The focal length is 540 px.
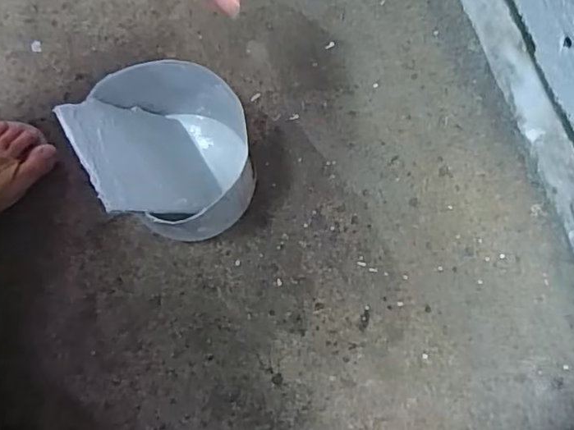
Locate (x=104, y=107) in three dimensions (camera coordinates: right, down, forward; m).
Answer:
(-0.178, -0.105, 0.528)

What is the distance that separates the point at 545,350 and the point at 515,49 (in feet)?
1.285

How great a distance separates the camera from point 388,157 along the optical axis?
0.671 metres

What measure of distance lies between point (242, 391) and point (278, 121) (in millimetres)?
326

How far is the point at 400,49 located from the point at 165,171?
354 mm

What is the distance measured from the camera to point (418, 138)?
2.223ft

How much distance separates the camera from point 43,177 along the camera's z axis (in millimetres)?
657

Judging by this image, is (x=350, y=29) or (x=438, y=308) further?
(x=350, y=29)

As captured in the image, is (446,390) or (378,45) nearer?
(446,390)

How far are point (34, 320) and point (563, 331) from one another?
0.608 metres

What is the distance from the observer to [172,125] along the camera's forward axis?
0.635 m

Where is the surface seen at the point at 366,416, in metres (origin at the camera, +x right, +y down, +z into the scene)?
(0.087, 0.221, 0.598)

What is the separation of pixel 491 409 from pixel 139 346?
1.313ft

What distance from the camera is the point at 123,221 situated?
2.152 ft

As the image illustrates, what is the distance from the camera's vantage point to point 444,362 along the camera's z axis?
61.3 centimetres

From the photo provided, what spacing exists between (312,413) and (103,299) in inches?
10.71

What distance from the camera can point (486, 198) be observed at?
0.658 meters

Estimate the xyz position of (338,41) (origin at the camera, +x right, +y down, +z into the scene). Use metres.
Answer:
(0.067, -0.226, 0.710)

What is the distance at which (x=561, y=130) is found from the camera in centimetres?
70.8

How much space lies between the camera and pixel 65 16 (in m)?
0.722

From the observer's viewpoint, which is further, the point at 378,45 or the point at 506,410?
the point at 378,45
